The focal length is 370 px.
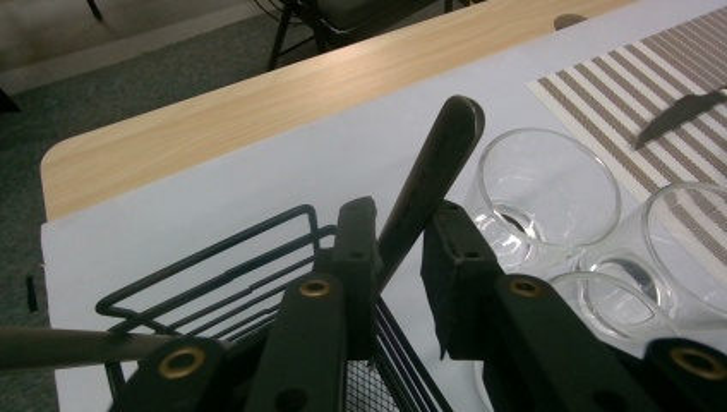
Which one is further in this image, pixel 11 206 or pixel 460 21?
pixel 11 206

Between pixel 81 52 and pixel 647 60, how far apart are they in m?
1.601

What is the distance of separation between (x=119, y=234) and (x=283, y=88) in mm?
193

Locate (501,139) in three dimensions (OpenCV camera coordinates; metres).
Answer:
(0.075, -0.036, 0.203)

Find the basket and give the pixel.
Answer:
(213, 265)

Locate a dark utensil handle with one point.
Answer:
(434,162)

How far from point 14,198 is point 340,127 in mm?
1155

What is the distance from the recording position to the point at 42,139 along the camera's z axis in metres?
1.092

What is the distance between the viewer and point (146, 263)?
9.92 inches

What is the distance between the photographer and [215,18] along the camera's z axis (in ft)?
4.541

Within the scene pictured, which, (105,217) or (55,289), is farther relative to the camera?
(105,217)

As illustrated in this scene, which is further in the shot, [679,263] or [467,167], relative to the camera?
[467,167]

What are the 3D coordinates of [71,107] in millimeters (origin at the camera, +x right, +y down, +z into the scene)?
(-918, -309, 1153)

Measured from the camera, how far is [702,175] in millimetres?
299

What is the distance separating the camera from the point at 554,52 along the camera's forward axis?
0.367 metres

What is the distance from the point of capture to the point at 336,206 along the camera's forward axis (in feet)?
0.910

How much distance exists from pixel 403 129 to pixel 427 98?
43mm

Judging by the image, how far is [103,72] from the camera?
4.035ft

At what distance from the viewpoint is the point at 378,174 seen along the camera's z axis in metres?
0.292
